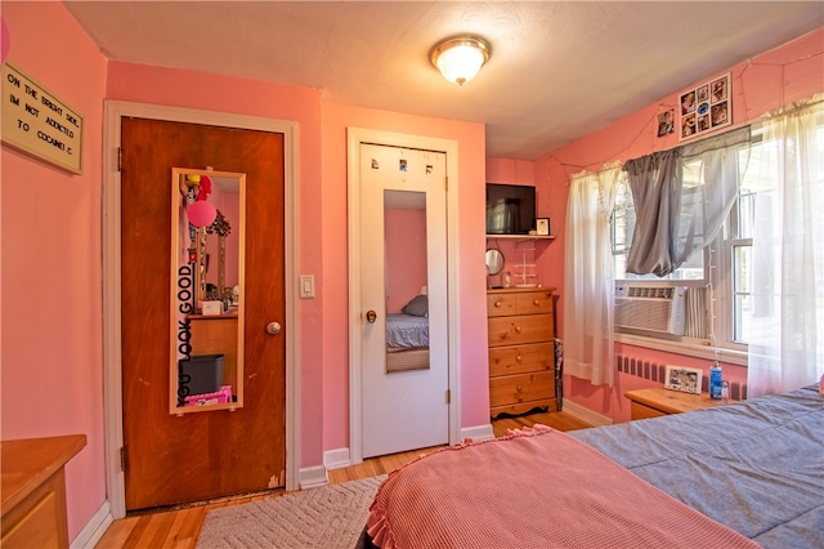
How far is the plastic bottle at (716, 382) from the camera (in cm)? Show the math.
Edge pixels: (716, 360), (716, 400)
Actual span ≈ 21.6 cm
Span in the image = 400 − 360 = 40 px
Focal length ≈ 350 px
Distance from the camera = focal length × actual span ÷ span in the image = 350 × 21.6 ÷ 40 = 189.0 cm
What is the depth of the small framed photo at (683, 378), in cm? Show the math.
Edge pixels: (664, 376), (701, 382)
Actual span ≈ 22.7 cm
Span in the image = √((701 − 664)² + (382 − 376)²) = 37 px
Distance from the camera = focal length × actual span ÷ span in the image = 350 × 22.7 ÷ 37 = 214.7 cm
